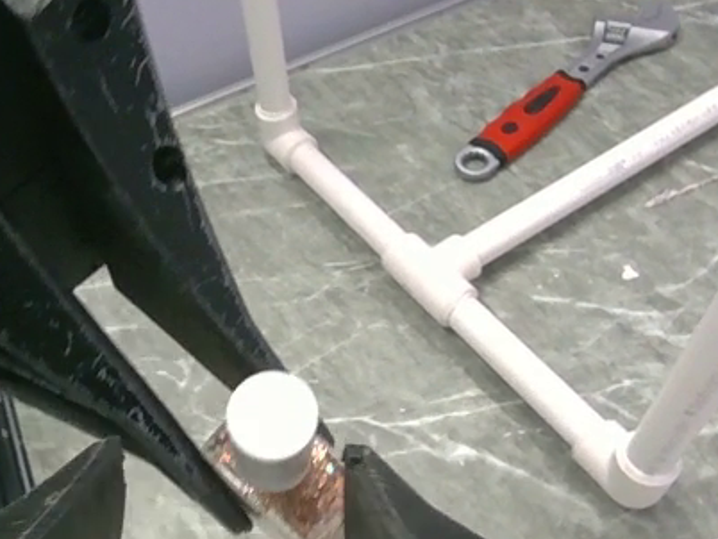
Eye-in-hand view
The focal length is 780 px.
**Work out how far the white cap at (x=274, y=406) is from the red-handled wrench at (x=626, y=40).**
about 0.657 m

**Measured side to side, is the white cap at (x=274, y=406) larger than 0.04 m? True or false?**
false

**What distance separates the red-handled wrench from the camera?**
about 0.645 m

